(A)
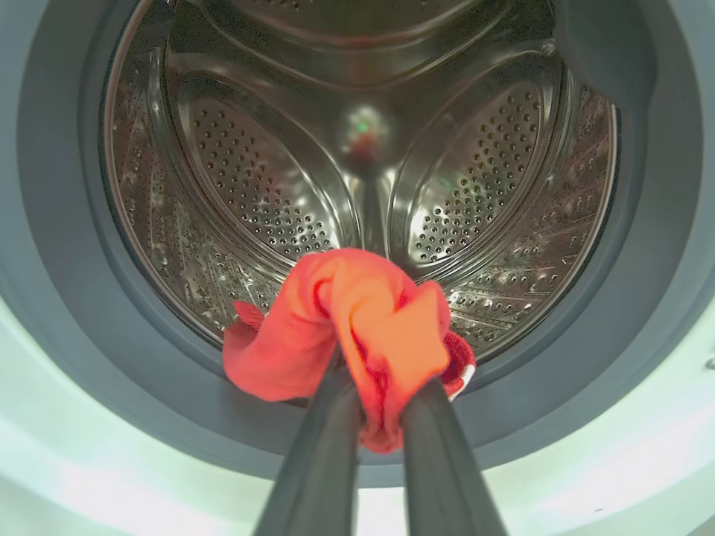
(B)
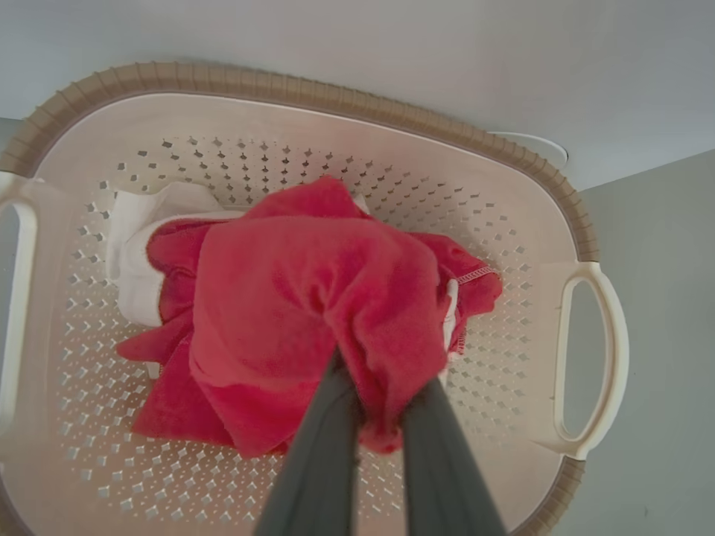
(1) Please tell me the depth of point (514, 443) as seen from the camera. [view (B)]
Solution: The depth is 0.218 metres.
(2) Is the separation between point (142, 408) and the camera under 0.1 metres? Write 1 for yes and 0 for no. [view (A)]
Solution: 0
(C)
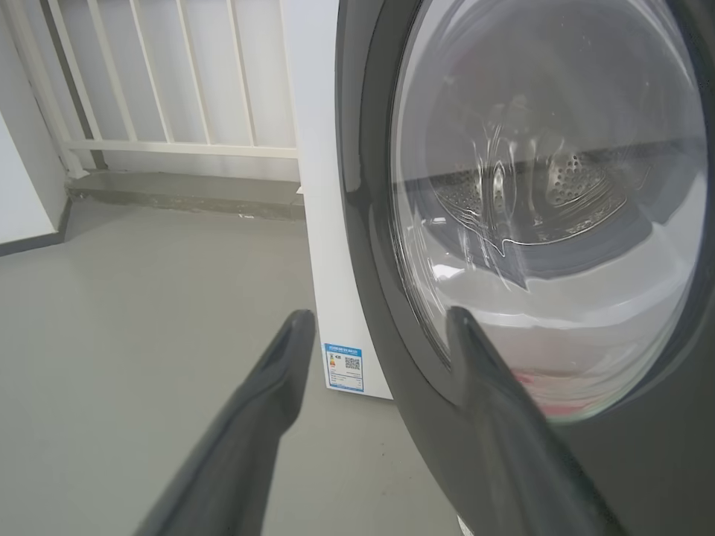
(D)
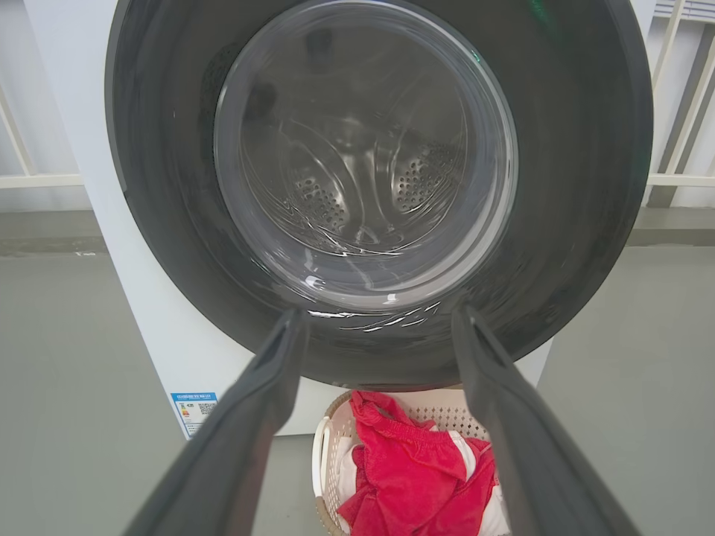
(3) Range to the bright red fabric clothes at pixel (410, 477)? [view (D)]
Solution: Estimated at 0.482 metres.
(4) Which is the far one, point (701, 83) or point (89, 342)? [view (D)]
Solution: That would be point (701, 83).
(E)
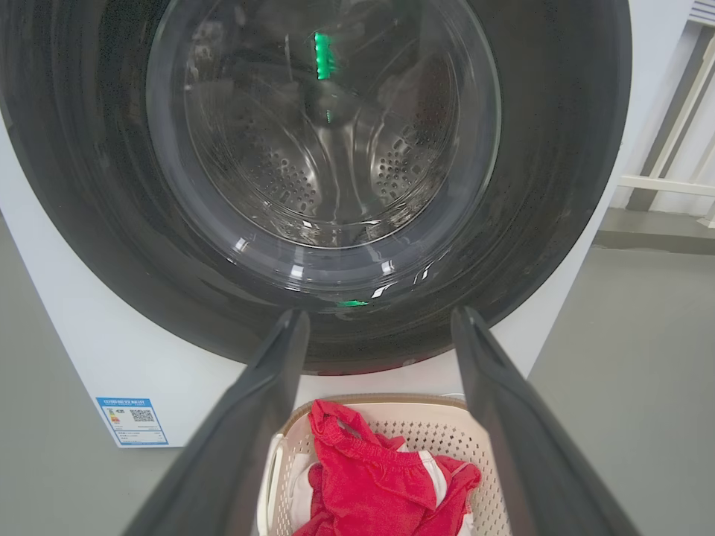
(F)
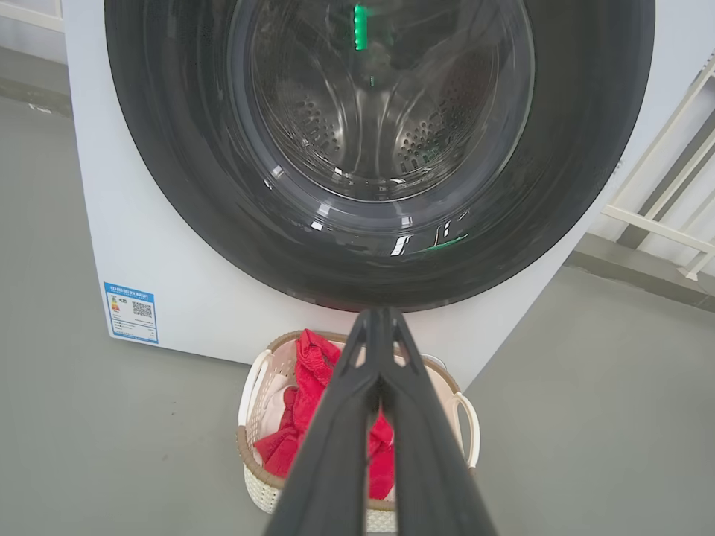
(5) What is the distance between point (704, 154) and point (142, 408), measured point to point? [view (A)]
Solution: Just about 0.321 metres.
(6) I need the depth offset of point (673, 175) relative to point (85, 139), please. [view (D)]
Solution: By about 0.938 metres.
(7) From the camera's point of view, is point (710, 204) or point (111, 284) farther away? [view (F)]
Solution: Point (710, 204) is the farther one.
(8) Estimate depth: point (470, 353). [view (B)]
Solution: I'd say 0.271 metres.
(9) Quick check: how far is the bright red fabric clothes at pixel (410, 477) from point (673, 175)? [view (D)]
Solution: About 1.558 metres, straight-line.
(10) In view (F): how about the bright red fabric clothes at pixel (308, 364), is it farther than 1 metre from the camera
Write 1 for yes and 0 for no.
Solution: 0
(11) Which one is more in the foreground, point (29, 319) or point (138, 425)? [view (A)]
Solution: The nearer one is point (29, 319).
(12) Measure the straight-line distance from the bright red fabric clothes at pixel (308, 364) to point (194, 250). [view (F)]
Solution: Just about 0.215 metres.
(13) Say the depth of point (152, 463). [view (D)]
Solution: Somewhere near 0.563 metres.
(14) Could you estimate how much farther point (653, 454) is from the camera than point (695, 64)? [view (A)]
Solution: 0.077 metres, approximately.
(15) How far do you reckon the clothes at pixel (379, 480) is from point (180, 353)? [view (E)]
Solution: About 0.291 metres apart.
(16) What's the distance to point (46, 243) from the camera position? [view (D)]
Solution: Estimated at 1.078 metres.
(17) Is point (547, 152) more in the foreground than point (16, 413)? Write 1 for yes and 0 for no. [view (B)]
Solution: 0
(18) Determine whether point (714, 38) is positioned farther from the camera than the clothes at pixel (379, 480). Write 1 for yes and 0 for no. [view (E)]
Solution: 1
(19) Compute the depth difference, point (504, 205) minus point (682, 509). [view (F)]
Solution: Looks like -0.262 metres.
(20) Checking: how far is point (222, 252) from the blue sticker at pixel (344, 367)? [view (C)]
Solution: Approximately 0.608 metres.
